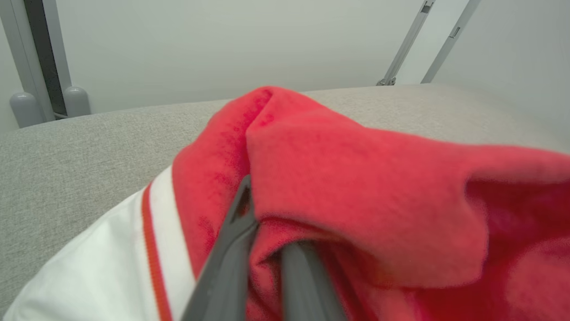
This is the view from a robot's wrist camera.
* **closer: the spot at pixel (x=319, y=4) or the spot at pixel (x=95, y=175):** The spot at pixel (x=95, y=175)
* **estimated depth of the spot at pixel (x=136, y=105):** 585 millimeters
* **measured depth of the spot at pixel (x=485, y=90):** 876 millimeters
* **nearest pick (the spot at pixel (x=253, y=72), the seat located at (x=26, y=166)):** The seat located at (x=26, y=166)
